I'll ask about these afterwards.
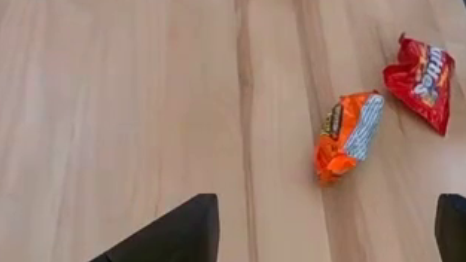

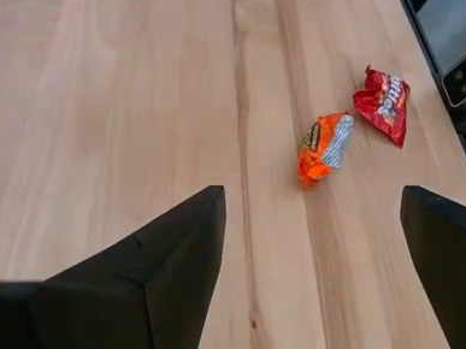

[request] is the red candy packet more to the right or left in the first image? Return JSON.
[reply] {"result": "right"}
